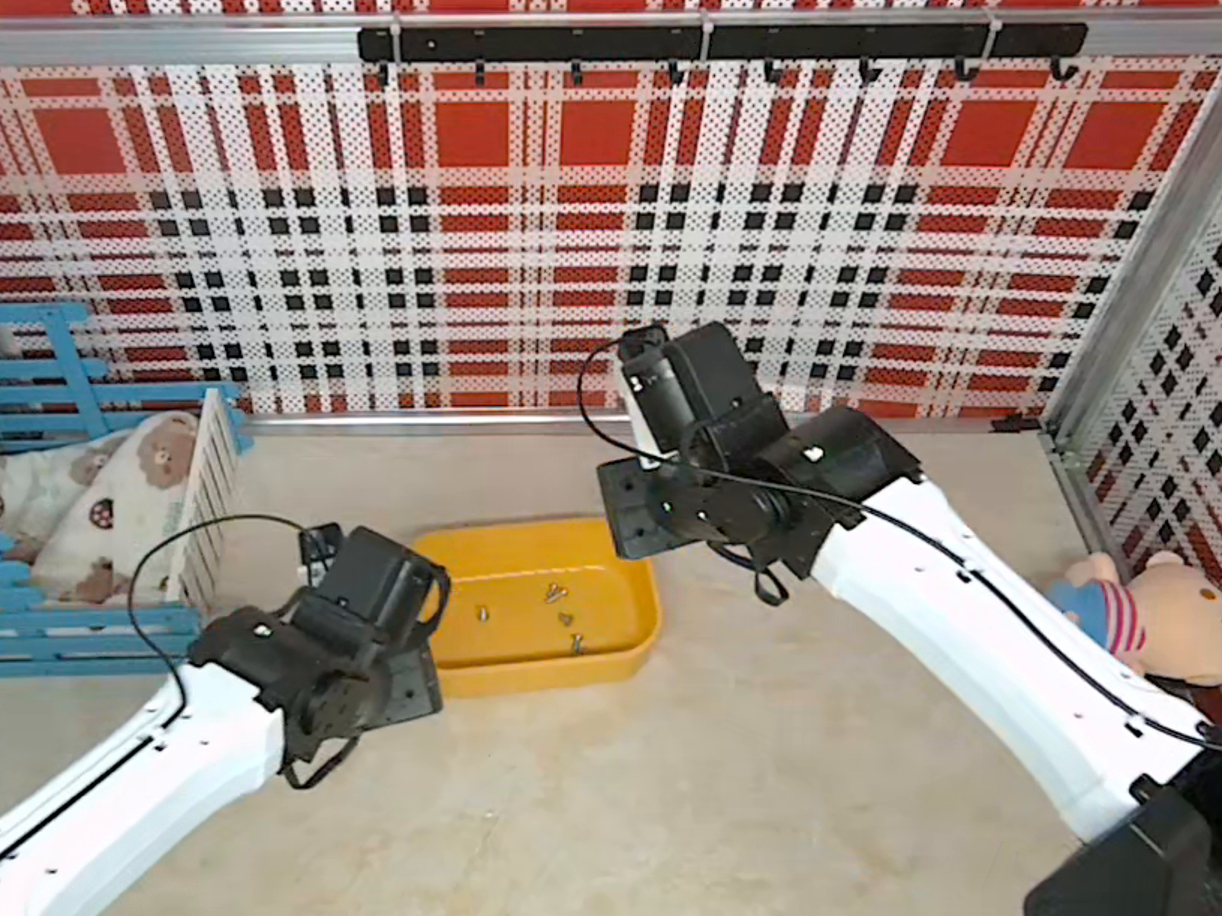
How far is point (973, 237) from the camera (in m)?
1.11
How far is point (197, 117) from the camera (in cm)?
99.5
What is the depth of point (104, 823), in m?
0.49
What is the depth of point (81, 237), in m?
1.10
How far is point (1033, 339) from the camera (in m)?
1.20
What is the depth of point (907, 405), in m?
1.27
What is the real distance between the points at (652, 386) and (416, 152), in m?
0.51
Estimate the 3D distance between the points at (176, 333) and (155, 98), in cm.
29.1
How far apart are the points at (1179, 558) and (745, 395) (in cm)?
68.4
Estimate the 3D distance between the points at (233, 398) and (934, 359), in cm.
80.1
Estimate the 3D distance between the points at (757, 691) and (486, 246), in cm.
51.8
